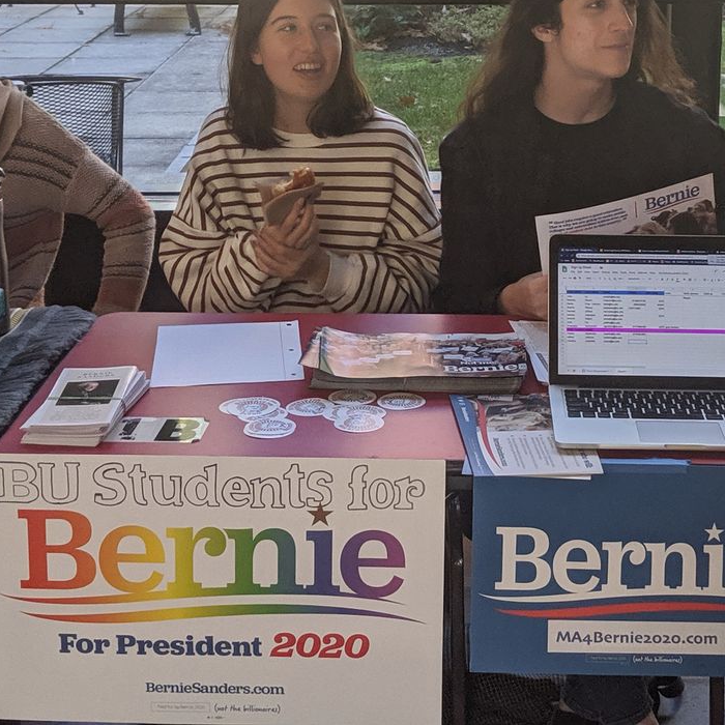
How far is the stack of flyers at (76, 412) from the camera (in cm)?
199.2
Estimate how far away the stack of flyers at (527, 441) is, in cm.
195.9
